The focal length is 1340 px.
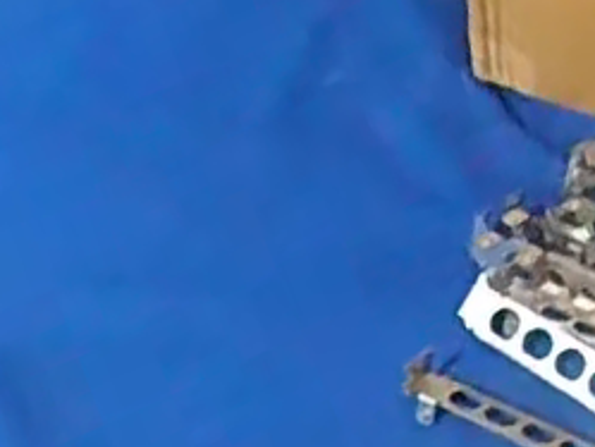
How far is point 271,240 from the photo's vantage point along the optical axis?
0.583m

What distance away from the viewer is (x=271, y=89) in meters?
0.652

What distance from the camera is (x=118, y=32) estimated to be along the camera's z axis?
0.698 meters

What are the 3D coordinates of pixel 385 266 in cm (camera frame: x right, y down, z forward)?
(3.7, 1.8, 55.8)

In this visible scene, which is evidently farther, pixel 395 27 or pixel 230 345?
pixel 395 27

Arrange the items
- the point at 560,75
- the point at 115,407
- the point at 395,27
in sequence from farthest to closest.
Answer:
the point at 395,27, the point at 560,75, the point at 115,407

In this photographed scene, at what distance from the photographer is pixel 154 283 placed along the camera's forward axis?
0.577m

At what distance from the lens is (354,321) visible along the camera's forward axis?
1.768 ft

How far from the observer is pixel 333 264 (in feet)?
1.859

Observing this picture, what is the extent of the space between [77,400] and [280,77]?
0.656 ft

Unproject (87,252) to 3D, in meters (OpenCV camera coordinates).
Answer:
(-0.089, 0.012, 0.593)

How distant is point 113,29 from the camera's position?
69.9 cm

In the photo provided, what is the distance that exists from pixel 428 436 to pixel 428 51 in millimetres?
223

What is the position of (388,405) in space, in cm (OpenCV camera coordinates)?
(3.4, 6.9, 50.9)

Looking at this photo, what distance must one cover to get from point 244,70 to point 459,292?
188mm

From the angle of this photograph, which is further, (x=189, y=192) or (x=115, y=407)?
(x=189, y=192)

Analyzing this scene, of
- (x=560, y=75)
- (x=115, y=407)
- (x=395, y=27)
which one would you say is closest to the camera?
(x=115, y=407)

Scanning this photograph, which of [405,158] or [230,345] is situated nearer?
[230,345]

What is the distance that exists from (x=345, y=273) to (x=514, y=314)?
0.079 metres

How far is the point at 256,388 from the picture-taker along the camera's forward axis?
1.722 feet

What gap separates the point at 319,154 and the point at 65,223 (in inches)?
4.55

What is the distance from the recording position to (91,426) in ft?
1.718

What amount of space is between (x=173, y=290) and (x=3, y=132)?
5.41 inches
